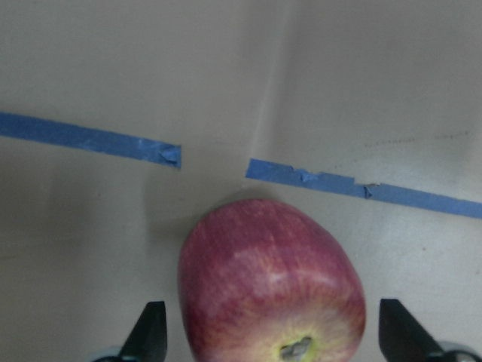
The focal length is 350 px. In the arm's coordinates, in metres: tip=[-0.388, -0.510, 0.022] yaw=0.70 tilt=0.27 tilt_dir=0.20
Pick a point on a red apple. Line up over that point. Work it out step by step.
Red apple: at (272, 292)
Spot straight below the gripper: (270, 307)
Offset right in the picture: about -0.008 m
Offset up in the picture: about 0.025 m
Picture right, in the arm's axes = (cos(yaw), sin(yaw)) = (cos(0.70), sin(0.70)) = (0.765, 0.644)
Picture up, in the arm's axes = (-sin(yaw), cos(yaw)) = (-0.644, 0.765)
Move = offset right * picture right + offset up * picture up = -0.008 * (0.765, 0.644) + 0.025 * (-0.644, 0.765) = (-0.022, 0.014) m
Goal = tip + move = (-0.388, -0.510) + (-0.022, 0.014) = (-0.410, -0.496) m
Length of the move = sqrt((-0.022)^2 + 0.014^2) = 0.026 m
Lined up before moving (within 0.02 m)? 0.026 >= 0.02, so no
